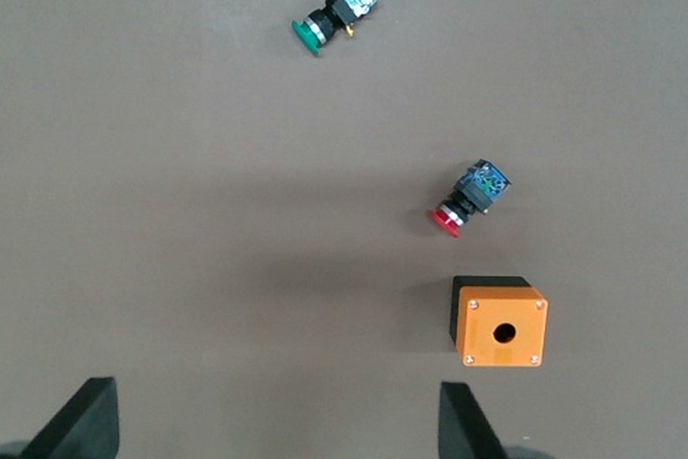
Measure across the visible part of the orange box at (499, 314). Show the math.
True size ~ 8.9 cm
Endpoints: (499, 276), (499, 366)
Size in pixels = 366 - 276 = 90 px
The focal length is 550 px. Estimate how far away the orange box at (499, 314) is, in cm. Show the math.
Distance = focal length * true size / size in pixels = 550 * 8.9 / 90 = 54.4 cm
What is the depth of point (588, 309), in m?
0.587
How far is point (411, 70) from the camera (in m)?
0.536
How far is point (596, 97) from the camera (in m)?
0.538
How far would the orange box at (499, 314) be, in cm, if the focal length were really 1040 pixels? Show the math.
Distance = focal length * true size / size in pixels = 1040 * 8.9 / 90 = 102.8 cm
